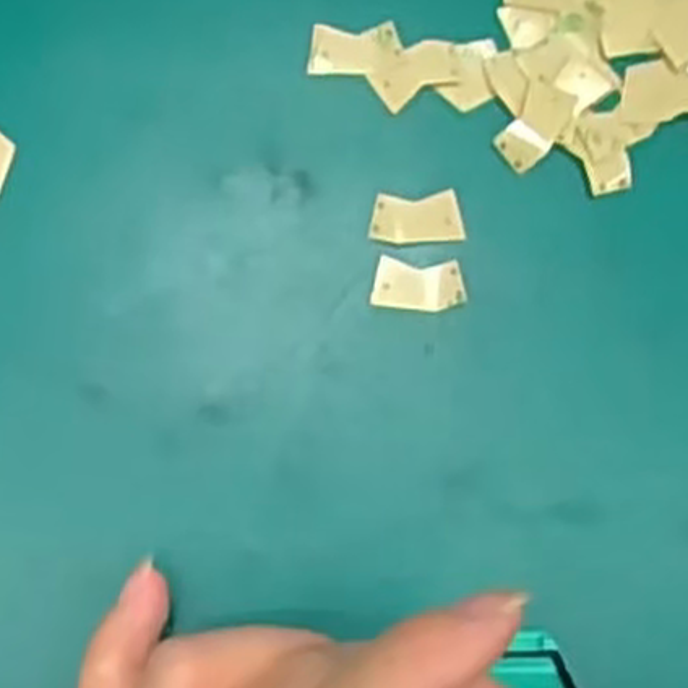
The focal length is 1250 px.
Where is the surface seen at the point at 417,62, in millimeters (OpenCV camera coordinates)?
(16, -63, 289)

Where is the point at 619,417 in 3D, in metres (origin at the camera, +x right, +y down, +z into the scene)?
(0.060, 0.016, 0.277)

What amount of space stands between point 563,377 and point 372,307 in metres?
0.045

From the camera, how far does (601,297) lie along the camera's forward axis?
0.283 metres

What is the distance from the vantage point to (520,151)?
0.287m

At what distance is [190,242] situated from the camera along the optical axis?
0.922 feet

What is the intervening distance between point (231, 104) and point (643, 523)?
0.428 ft

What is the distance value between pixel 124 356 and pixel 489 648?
0.359ft

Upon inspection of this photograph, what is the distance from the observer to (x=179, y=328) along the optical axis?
0.278 meters

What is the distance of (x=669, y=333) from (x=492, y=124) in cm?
6.1

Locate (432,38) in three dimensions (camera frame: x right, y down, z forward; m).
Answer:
(0.020, -0.069, 0.291)

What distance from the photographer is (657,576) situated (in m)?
0.276

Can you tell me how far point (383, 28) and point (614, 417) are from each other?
101 millimetres

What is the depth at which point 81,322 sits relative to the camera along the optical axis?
27.6 centimetres

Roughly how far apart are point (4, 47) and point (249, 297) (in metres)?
0.080

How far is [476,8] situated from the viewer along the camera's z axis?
0.962 feet

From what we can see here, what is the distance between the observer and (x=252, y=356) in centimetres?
27.8

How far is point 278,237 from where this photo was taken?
28.3 centimetres
